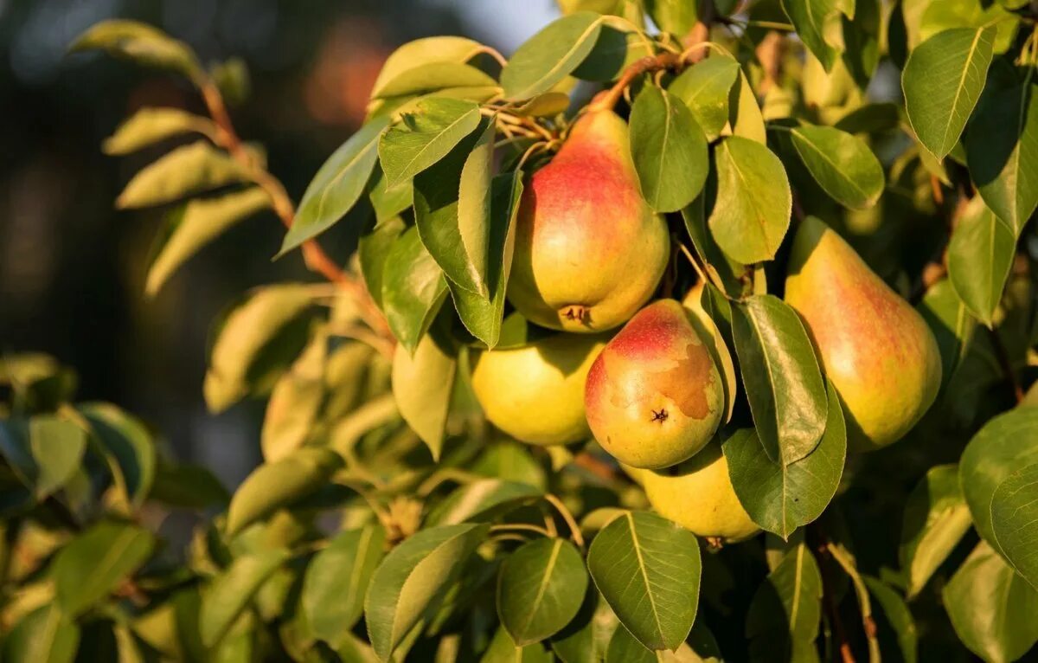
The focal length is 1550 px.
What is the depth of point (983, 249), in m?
0.68
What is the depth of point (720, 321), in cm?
60.8
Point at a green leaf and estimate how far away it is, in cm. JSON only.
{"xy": [497, 264], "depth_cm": 58.4}
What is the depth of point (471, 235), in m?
0.57
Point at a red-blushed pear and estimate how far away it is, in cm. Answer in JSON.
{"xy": [862, 337], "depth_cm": 61.2}
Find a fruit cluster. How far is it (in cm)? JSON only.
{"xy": [675, 341], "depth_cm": 58.8}
